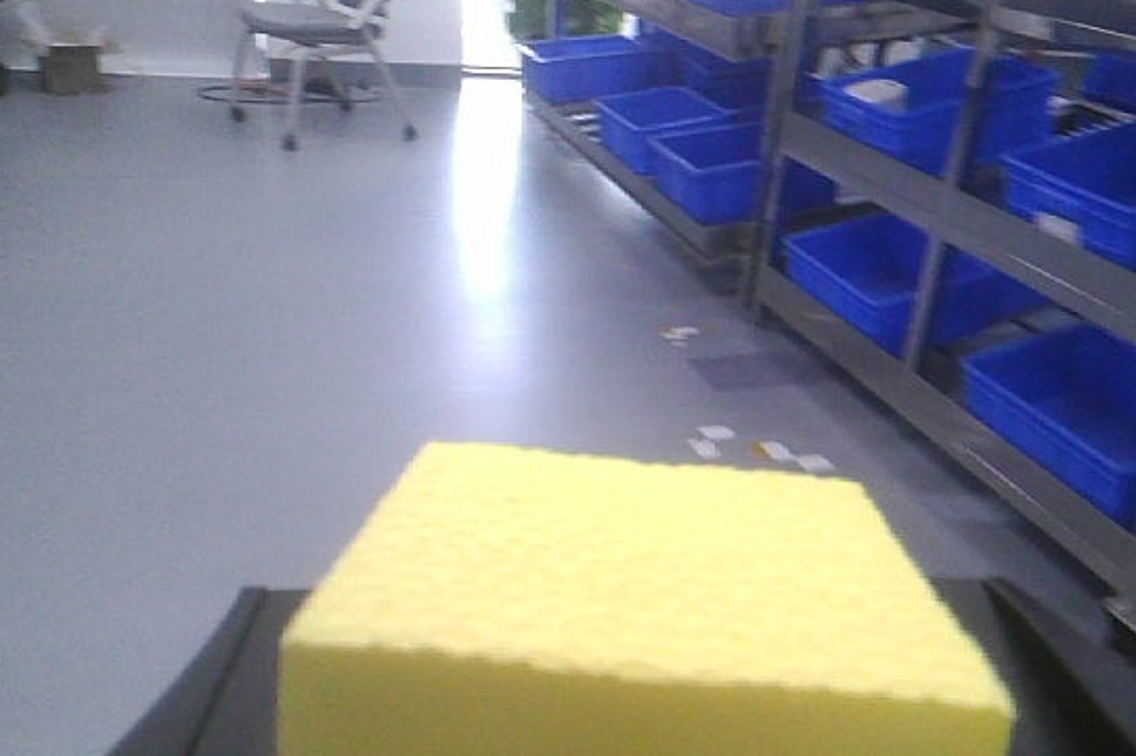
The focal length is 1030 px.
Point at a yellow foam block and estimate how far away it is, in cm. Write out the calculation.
Pixel: (585, 683)
Edges: (284, 676), (992, 676)
Size in the image = 992 − 284 = 708 px
True size ≈ 5.3 cm
Depth = focal length × true size ÷ size in the image = 1030 × 5.3 ÷ 708 = 7.7 cm
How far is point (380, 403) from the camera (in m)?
2.160
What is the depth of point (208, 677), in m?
0.092
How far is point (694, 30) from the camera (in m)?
2.707
